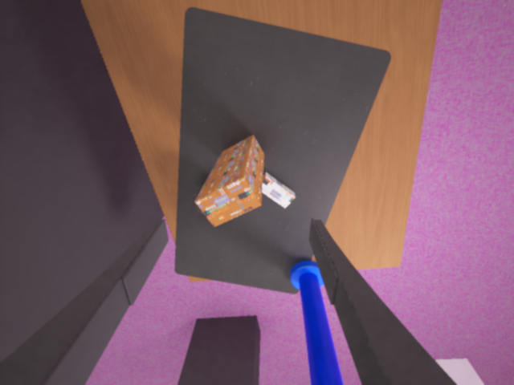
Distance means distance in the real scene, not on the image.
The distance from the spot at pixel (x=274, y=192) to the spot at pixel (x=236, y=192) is 21.2 centimeters.
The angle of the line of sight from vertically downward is 28°.
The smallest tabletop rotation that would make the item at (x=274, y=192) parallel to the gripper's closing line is 37°.
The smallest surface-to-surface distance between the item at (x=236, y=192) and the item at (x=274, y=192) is 3.6 centimeters.
